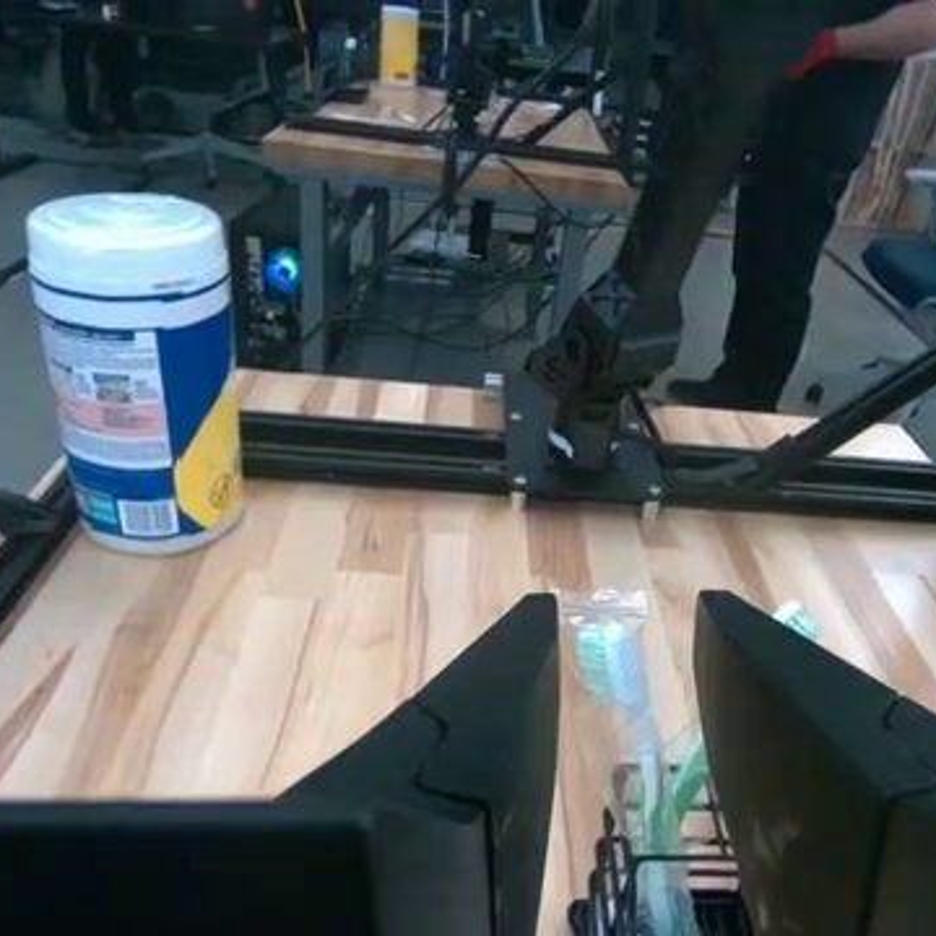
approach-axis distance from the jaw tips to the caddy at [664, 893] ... 14.1 centimeters
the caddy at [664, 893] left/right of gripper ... right
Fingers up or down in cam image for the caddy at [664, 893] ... down
